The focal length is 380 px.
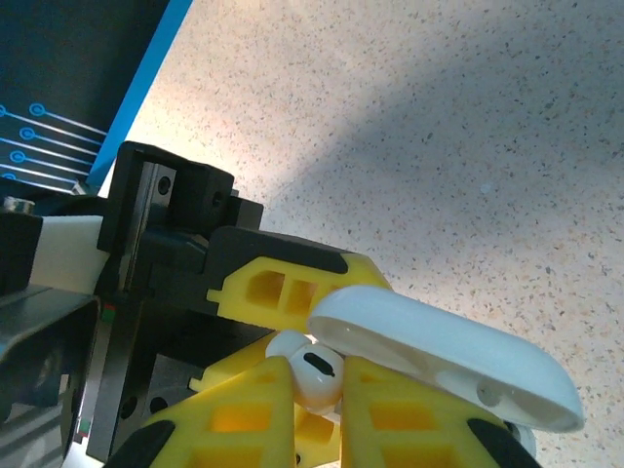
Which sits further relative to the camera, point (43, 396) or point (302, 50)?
point (302, 50)

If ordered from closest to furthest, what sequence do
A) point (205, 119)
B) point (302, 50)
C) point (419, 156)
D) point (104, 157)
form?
point (419, 156) < point (302, 50) < point (205, 119) < point (104, 157)

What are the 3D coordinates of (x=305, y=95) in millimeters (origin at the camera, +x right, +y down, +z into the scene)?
(-8, -145, 387)

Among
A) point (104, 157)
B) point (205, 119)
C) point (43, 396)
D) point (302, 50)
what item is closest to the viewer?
point (43, 396)

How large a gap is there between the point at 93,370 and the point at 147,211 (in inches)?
1.98

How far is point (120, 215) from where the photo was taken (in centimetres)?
11.3

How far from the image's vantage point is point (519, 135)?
280 millimetres

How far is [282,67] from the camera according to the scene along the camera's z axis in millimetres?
408

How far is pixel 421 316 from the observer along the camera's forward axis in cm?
8.1

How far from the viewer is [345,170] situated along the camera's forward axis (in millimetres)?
353

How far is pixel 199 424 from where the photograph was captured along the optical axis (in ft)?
0.21

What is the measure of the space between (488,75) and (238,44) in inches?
11.41

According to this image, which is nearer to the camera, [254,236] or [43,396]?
[43,396]

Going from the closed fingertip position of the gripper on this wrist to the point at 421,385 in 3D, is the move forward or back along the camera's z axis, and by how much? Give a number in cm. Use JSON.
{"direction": "back", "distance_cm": 1.9}

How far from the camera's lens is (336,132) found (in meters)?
0.36

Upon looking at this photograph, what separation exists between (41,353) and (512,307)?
0.28 m

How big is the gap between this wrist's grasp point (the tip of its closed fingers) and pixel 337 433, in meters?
0.03

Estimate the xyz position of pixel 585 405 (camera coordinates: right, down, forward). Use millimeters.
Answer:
(174, 107, 242)

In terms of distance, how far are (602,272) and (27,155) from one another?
26.55 inches

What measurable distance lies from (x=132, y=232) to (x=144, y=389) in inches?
1.90

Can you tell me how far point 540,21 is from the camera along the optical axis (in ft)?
0.92

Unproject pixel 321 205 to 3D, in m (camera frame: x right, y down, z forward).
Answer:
(0.007, -0.031, 0.362)

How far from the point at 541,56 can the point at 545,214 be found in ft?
0.39

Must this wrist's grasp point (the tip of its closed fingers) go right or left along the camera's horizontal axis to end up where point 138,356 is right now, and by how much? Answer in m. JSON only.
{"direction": "left", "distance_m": 0.053}

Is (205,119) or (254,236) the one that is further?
(205,119)

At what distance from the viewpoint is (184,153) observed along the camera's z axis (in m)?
0.47

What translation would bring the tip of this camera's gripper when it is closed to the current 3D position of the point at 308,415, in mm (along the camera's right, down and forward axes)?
(-3, 19, 21)
